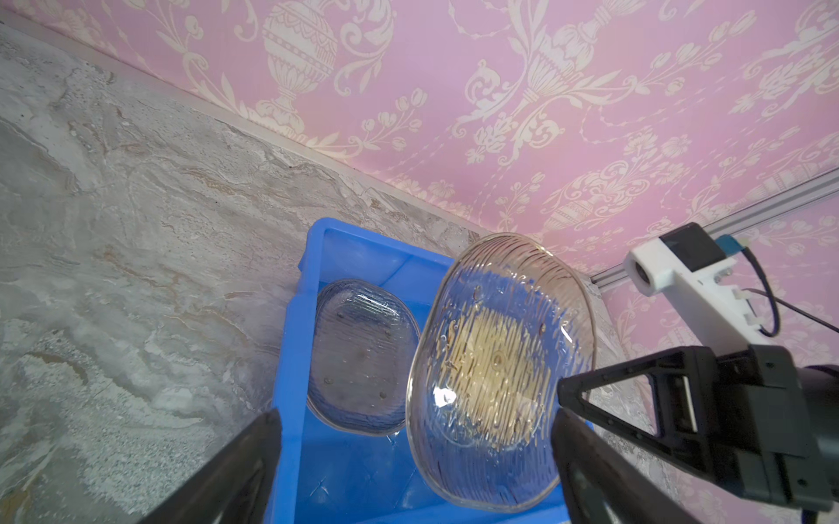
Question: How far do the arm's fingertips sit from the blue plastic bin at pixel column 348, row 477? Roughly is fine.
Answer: 24 cm

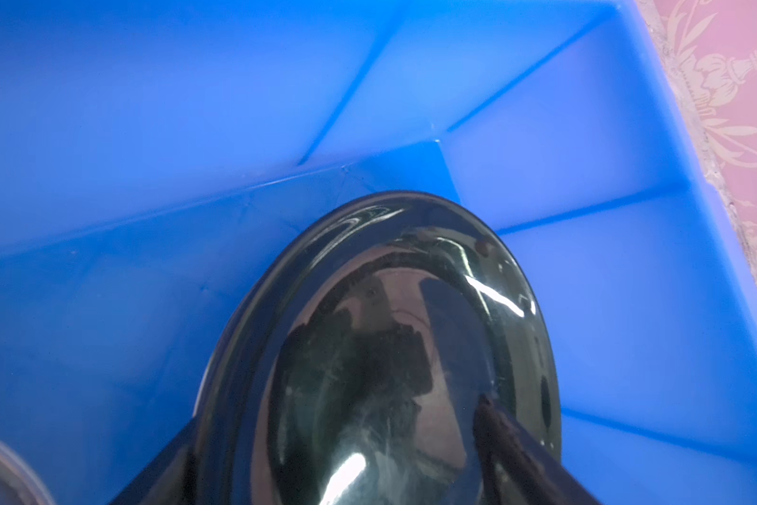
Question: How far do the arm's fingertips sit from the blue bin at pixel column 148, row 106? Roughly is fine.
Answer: 9 cm

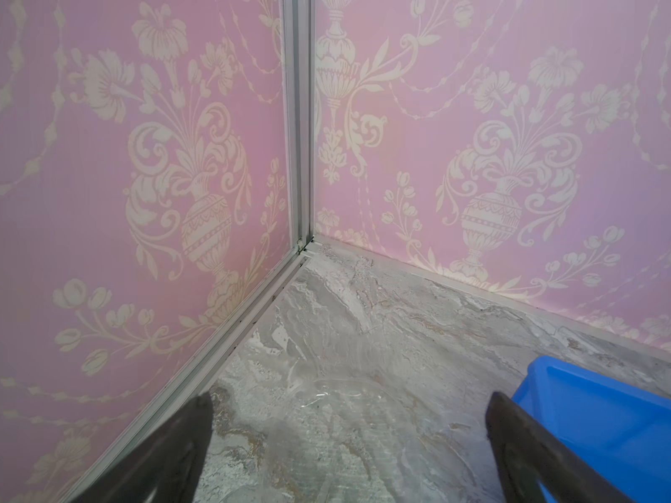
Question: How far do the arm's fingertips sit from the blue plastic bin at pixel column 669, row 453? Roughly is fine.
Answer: 37 cm

